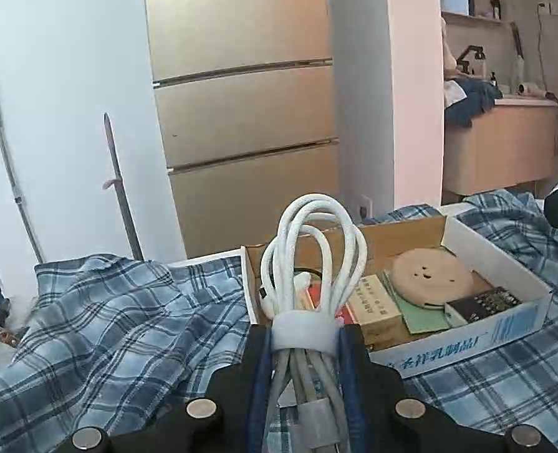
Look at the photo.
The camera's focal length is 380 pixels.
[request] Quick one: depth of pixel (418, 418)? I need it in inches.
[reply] 2.8
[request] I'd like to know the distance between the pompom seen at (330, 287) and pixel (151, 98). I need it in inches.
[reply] pompom not visible
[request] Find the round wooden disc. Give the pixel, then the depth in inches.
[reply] (430, 280), 13.1 inches
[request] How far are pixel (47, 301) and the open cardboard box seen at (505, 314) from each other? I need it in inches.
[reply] 17.3
